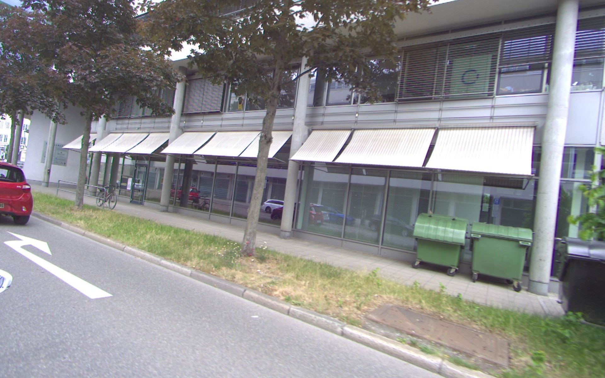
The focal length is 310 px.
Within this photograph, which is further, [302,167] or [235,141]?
[235,141]

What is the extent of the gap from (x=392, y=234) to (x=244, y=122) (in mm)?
7907

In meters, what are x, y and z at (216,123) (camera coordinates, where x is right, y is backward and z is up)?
(-4.17, -14.73, 3.38)

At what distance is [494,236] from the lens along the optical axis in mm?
7546

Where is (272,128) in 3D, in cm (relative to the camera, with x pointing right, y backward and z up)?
(-72, -707, 152)

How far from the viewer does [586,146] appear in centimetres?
760

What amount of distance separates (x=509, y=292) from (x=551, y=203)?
225 centimetres

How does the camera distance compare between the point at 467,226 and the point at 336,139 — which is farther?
the point at 336,139

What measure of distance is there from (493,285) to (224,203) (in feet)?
55.9

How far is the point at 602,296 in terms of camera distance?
4.79 meters

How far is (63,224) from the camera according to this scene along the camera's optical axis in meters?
8.41

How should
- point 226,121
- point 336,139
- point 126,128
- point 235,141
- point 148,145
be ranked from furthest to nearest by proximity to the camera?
point 126,128 → point 148,145 → point 226,121 → point 235,141 → point 336,139

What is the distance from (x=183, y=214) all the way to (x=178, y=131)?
3977 millimetres

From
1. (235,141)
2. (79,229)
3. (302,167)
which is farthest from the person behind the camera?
(235,141)

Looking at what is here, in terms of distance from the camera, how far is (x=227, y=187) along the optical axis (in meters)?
21.3

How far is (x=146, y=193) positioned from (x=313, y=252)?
12352 mm

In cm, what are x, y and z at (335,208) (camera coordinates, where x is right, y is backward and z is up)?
(118, -1150, -39)

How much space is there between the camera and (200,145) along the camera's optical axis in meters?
13.8

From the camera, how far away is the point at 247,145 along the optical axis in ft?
40.9

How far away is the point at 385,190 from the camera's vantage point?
10534mm

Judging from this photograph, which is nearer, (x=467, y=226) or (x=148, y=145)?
(x=467, y=226)

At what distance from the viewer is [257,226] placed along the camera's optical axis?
6953 millimetres

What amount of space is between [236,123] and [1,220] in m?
8.53
